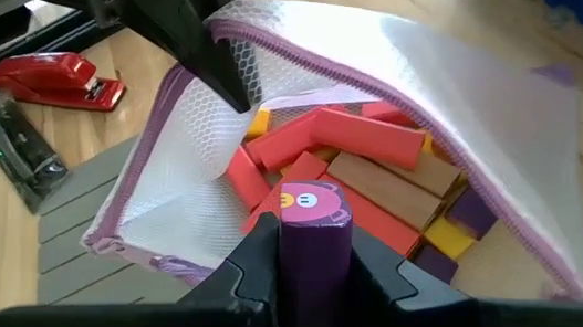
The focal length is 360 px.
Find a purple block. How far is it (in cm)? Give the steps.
Location: (468, 213)
Edges: (455, 200), (489, 229)
Apparent size = √((489 - 455)² + (229 - 200)²) = 45 px
True size ≈ 2.6 cm
Depth = focal length · true size / apparent size = 360 · 2.6 / 45 = 20.8 cm
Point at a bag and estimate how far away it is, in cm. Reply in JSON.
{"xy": [345, 54], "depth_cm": 12.6}
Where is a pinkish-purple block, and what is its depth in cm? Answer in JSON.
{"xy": [431, 260], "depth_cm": 21.4}
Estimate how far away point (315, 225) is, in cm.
7.2
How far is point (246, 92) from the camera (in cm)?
16.3
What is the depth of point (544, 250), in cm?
11.8
